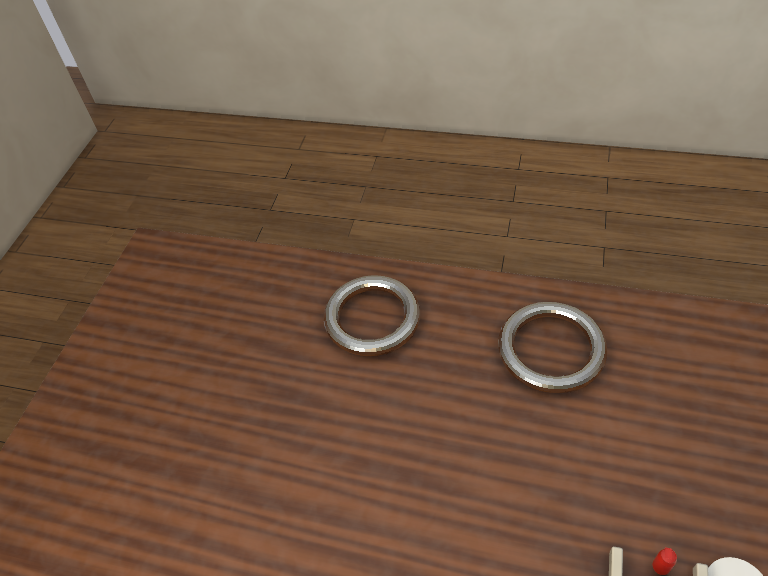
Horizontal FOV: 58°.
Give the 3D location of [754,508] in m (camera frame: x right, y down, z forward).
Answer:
(0.897, 0.534, 1.688)

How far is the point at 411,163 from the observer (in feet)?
12.12

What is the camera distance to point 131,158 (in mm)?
3909

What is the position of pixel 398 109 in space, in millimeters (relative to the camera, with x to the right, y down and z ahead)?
(79, -970, 3788)

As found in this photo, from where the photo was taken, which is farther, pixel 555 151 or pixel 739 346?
pixel 555 151

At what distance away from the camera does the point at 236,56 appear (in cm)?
376.2

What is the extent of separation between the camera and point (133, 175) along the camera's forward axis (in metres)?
3.81

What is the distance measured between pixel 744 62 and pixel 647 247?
931mm

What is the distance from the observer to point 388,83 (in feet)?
12.05

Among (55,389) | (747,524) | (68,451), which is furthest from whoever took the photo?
(55,389)

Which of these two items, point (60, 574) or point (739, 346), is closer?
point (60, 574)

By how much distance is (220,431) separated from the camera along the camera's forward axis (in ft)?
6.36

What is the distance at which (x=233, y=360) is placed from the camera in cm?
208.5

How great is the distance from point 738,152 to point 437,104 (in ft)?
5.05

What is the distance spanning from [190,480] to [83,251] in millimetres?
2020

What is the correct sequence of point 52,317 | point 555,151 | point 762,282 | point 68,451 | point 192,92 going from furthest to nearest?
point 192,92
point 555,151
point 52,317
point 762,282
point 68,451

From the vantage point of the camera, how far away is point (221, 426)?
1.95m

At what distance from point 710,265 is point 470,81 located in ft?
4.79

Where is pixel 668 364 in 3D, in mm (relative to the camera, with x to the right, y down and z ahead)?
(799, 215, 1957)

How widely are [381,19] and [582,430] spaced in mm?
2345

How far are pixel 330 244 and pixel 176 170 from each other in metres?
1.07

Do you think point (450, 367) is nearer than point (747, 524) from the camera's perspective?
No

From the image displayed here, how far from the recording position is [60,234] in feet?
11.70
